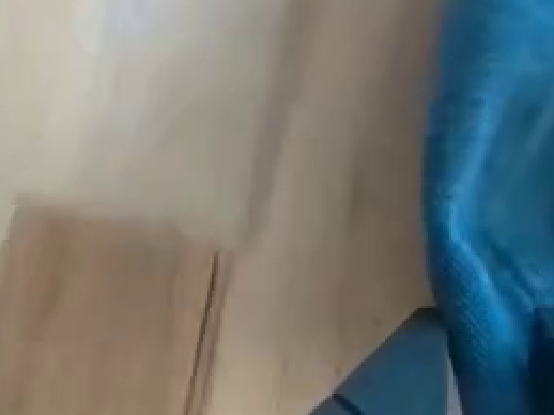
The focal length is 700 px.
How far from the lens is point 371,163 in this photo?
0.143 metres

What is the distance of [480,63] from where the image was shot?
0.106 m

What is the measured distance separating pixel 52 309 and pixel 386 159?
6.8 centimetres

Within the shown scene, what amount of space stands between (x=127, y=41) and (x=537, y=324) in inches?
3.49

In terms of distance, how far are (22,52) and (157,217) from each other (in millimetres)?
36

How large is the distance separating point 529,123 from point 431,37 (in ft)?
0.138

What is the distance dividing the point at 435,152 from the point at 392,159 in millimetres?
39

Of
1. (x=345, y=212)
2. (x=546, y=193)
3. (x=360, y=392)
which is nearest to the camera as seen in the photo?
(x=360, y=392)

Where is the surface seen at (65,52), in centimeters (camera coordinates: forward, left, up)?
(13.3, 3.6, 2.7)

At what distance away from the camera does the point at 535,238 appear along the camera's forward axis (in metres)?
0.116

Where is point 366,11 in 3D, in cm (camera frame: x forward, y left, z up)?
(14.5, -1.9, 4.1)

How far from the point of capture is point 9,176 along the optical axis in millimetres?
130

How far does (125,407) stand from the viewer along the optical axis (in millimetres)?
132

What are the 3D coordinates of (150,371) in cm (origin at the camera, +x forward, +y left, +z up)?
(13.3, 2.2, -3.0)

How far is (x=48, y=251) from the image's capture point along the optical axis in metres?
0.131

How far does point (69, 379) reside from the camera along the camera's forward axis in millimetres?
131

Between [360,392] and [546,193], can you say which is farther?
[546,193]

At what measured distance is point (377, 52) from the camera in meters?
0.145

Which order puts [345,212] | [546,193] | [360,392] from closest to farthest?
[360,392], [546,193], [345,212]

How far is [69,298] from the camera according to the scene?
0.131 m

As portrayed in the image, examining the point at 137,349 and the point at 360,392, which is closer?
the point at 360,392

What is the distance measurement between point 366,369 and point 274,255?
2.35 inches
